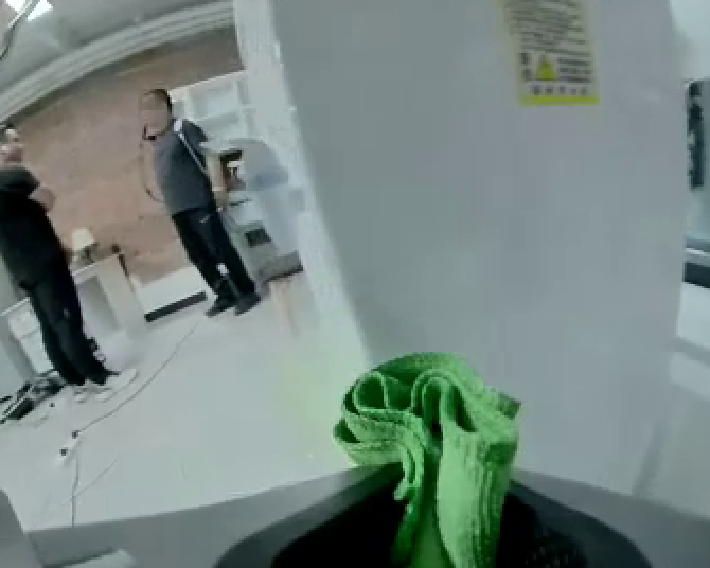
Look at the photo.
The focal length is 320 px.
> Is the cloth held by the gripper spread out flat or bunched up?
The cloth is bunched up in folds.
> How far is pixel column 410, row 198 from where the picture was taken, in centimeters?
11.1 cm.
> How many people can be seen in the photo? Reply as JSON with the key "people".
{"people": 2}
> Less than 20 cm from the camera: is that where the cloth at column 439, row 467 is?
Yes.
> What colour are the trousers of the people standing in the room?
Their trousers are black.
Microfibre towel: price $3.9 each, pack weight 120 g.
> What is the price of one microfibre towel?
$3.9 each
